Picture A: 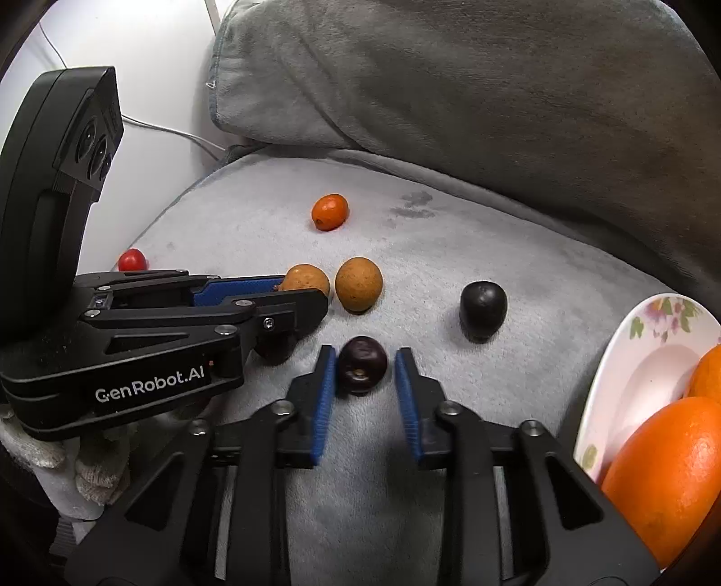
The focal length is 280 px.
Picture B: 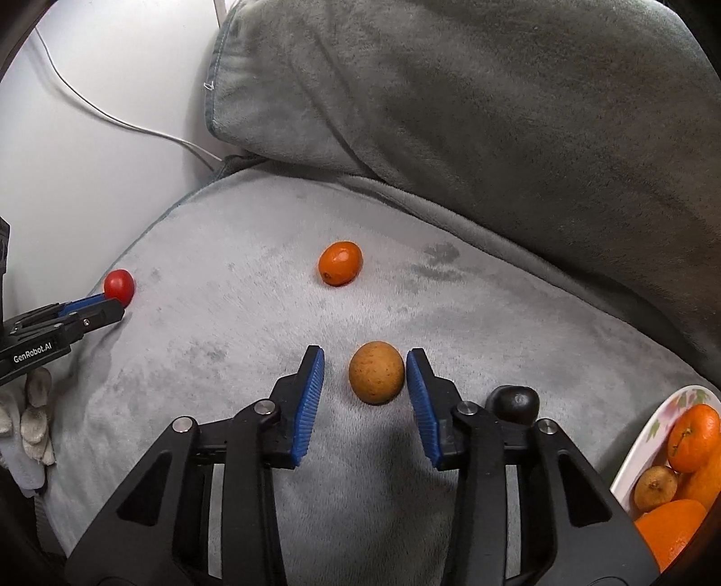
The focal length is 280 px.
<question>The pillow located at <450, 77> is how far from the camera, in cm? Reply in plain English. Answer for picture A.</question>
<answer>The camera is 13.1 centimeters from the pillow located at <450, 77>.</answer>
